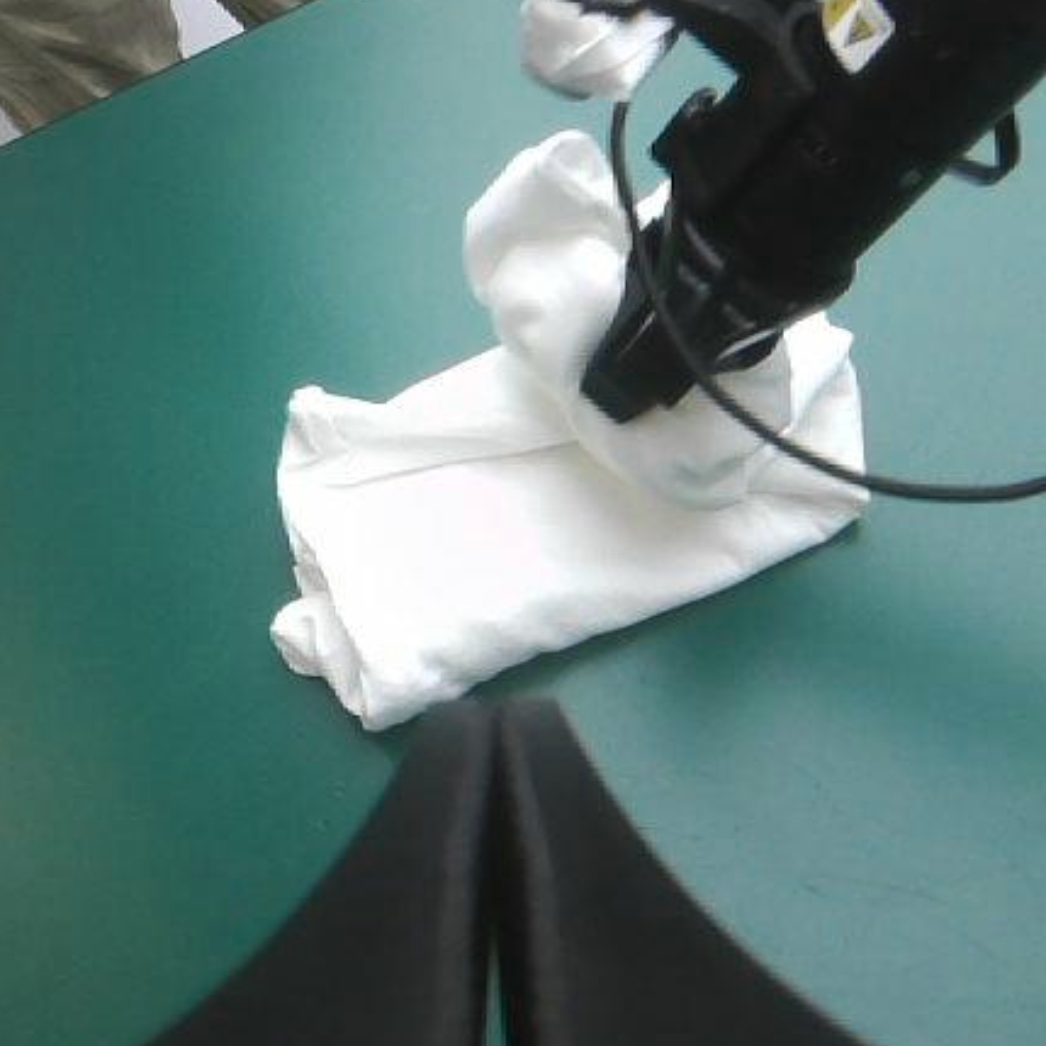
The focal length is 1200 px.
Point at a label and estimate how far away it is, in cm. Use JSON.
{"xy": [855, 18], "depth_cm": 32.2}
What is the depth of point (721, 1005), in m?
0.068
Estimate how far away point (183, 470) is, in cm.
55.2
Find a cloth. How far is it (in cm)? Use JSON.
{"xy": [477, 526], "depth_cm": 50.3}
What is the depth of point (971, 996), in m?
0.402
